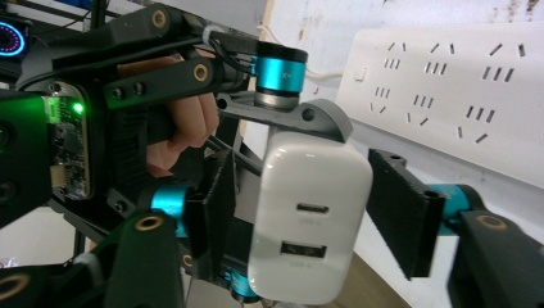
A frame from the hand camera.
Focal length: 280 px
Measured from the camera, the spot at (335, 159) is 2.2 inches away.
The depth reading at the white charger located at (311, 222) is 2.3 inches.
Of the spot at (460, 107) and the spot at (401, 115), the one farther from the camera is the spot at (401, 115).
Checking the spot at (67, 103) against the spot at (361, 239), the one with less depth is the spot at (67, 103).
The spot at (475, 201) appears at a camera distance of 3.4 inches.
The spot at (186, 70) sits 2.9 inches from the camera.
